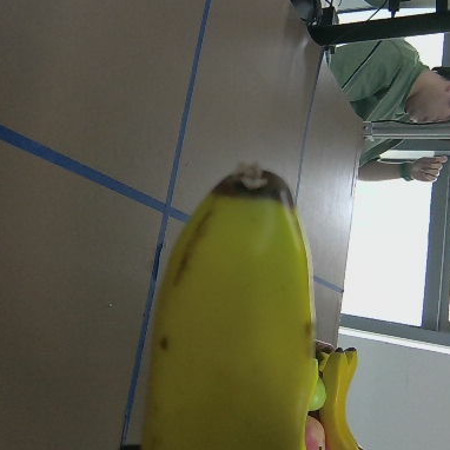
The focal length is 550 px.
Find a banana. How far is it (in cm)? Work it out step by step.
Position in the image: (233, 365)
Edges: (156, 309), (313, 323)
Apparent size = √((313 - 156)² + (323 - 309)²) = 158 px
Physical size ≈ 3.3 cm
Depth = focal length × physical size / apparent size = 550 × 3.3 / 158 = 11.5 cm
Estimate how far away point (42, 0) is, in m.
0.420
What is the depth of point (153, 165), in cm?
56.2
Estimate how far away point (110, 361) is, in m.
0.517
